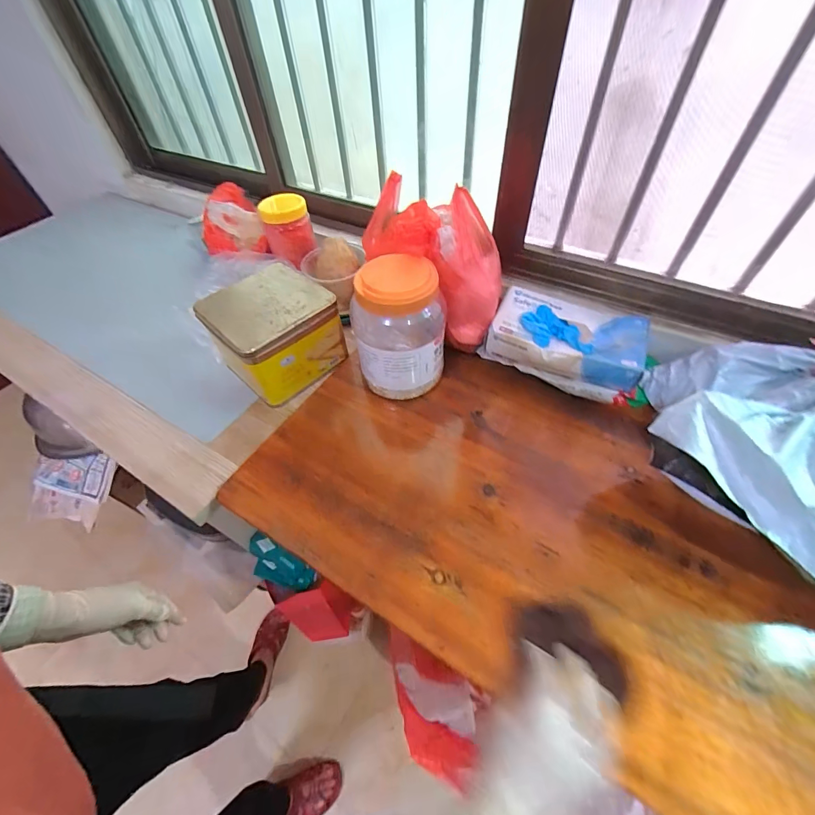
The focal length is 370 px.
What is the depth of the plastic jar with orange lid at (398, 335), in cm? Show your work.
Edges: (397, 253), (397, 400)
Real size ≈ 22.5 cm
Size in pixels = 400 - 253 = 147 px
Distance = focal length * real size / size in pixels = 370 * 22.5 / 147 = 56.6 cm
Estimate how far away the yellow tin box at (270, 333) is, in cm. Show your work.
Edges: (239, 279), (308, 387)
Real size ≈ 22.1 cm
Size in pixels = sqrt((308 - 239)^2 + (387 - 279)^2) = 128 px
Distance = focal length * real size / size in pixels = 370 * 22.1 / 128 = 63.9 cm
